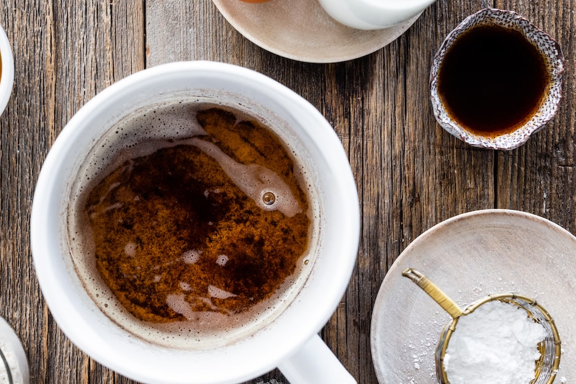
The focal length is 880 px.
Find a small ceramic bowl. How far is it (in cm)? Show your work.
Location: (545, 102)
Endpoints: (478, 146), (523, 17)
Span in the image = √((523 - 478)² + (146 - 17)²) = 137 px
Physical span ≈ 7.0 cm
Distance from the camera = focal length × physical span / span in the image = 880 × 7.0 / 137 = 45.0 cm
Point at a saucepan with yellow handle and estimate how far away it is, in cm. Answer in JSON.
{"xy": [300, 298], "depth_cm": 42.1}
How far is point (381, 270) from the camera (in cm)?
47.2
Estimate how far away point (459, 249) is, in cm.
45.9
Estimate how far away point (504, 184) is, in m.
0.478
